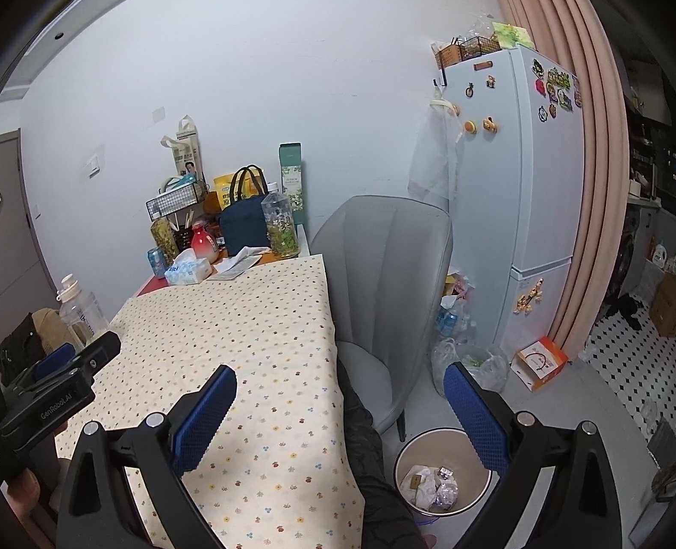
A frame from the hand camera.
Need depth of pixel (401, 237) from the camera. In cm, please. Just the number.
64.9
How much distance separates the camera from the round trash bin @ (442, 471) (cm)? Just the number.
59.4
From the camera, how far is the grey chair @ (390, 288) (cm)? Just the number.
68.1
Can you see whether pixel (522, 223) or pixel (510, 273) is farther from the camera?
pixel (510, 273)
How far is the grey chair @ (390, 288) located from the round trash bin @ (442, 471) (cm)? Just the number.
60.6
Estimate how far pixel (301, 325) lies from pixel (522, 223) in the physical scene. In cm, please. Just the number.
83.8
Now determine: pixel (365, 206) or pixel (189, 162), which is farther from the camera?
pixel (189, 162)
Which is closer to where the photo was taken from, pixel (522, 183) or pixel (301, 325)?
pixel (301, 325)
